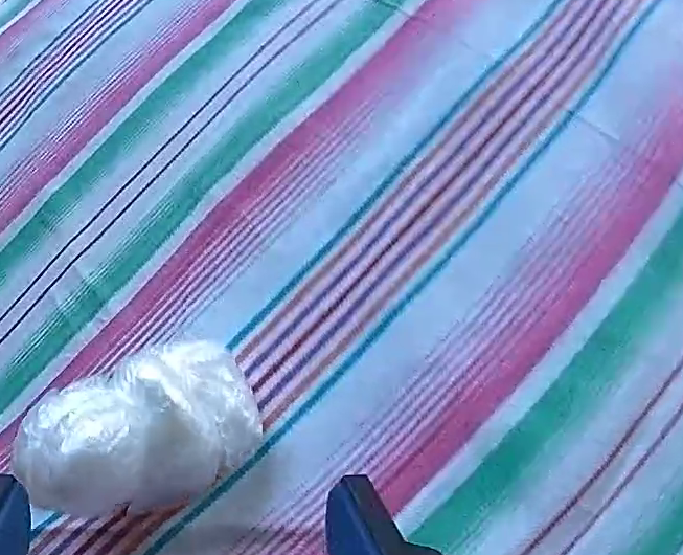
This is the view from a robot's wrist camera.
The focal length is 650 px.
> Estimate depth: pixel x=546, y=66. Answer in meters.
0.205
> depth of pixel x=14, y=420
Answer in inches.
7.7
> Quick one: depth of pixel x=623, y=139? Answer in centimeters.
18.7
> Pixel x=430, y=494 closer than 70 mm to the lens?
no
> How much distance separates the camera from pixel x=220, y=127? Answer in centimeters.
22.5
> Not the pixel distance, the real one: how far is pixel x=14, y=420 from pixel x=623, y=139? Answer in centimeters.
22.3
